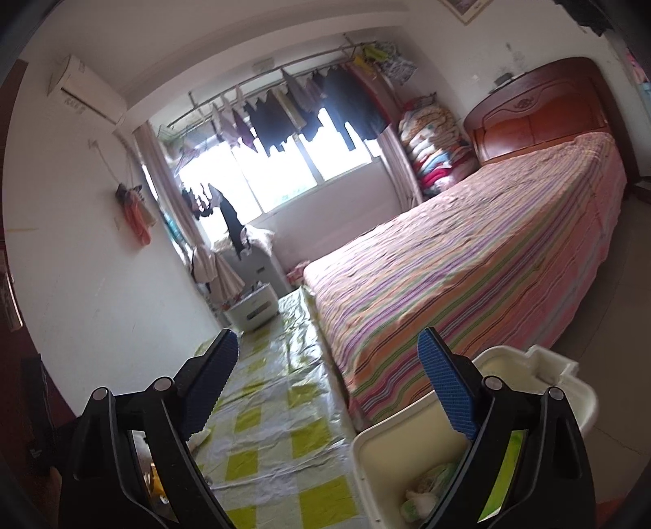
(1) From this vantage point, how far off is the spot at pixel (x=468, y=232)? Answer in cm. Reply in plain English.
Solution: Looking through the camera, the spot at pixel (x=468, y=232) is about 65.3 cm away.
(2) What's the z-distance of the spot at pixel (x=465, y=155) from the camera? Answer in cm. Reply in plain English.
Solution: The spot at pixel (x=465, y=155) appears at a camera distance of 217.2 cm.
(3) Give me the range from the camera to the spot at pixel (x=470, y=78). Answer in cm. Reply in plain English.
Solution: From the lens, the spot at pixel (x=470, y=78) is about 158.6 cm away.
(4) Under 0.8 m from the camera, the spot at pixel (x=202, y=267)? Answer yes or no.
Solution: no
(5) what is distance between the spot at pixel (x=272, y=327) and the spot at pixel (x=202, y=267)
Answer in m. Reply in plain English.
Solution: A string stretched from the spot at pixel (x=272, y=327) to the spot at pixel (x=202, y=267) would measure 1.255 m.
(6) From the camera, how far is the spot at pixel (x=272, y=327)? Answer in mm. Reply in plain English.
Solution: The camera sees the spot at pixel (x=272, y=327) at a depth of 824 mm.
